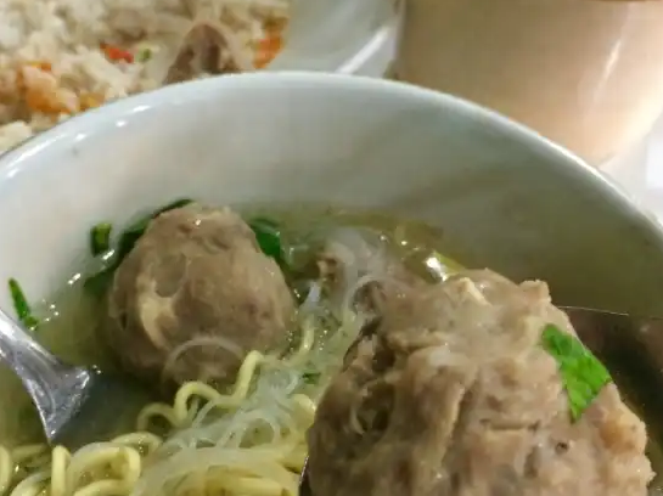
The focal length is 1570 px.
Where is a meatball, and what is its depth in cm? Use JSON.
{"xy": [196, 299], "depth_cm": 31.7}
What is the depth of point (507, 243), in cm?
34.2
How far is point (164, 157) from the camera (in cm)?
33.3
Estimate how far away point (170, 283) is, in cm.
32.0
